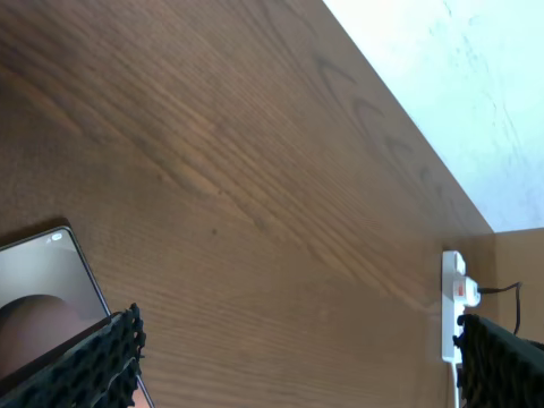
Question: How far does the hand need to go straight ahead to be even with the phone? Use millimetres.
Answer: around 84 millimeters

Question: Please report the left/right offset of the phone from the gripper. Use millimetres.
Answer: 154 millimeters left

